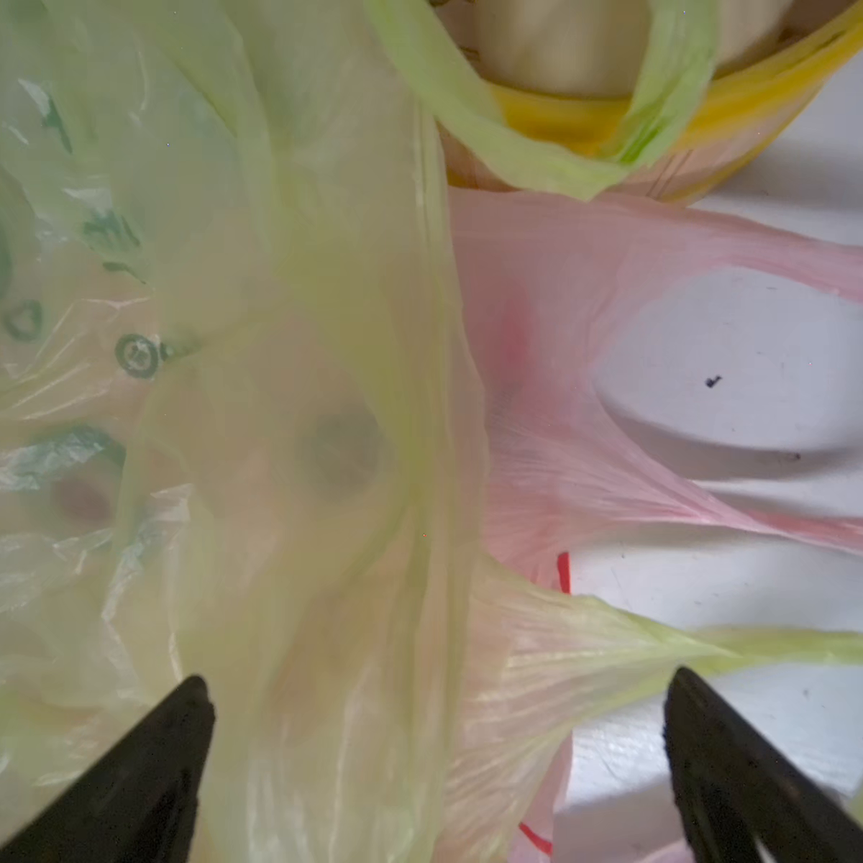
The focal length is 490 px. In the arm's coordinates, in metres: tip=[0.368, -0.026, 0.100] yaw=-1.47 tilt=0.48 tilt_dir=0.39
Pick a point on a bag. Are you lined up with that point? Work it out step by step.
Bag: pixel (573, 477)
Going straight down, the gripper lands at: (463, 564)
Offset right in the image ~ 0.037 m
Offset up in the image ~ 0.032 m
Image right, in the arm's axes = (cos(yaw), sin(yaw)) = (cos(-1.47), sin(-1.47)) = (0.101, -0.995)
Image up, in the arm's axes = (-sin(yaw), cos(yaw)) = (0.995, 0.101)
Move = offset right * image right + offset up * image up = 0.037 * (0.101, -0.995) + 0.032 * (0.995, 0.101) = (0.036, -0.034) m
New position = tip + move = (0.368, -0.026) + (0.036, -0.034) = (0.404, -0.060) m
Distance to move = sqrt(0.036**2 + (-0.034)**2) = 0.050 m
Lined up (within 0.02 m)? 0.050 >= 0.02, so no
